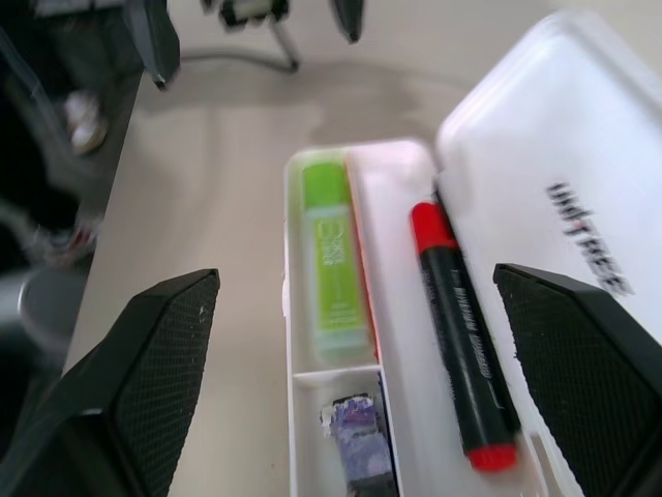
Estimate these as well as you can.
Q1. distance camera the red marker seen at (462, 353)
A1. Approximately 17.1 cm.

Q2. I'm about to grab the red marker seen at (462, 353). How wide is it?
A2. Around 2.2 cm across.

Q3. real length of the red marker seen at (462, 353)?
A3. close to 13.1 cm

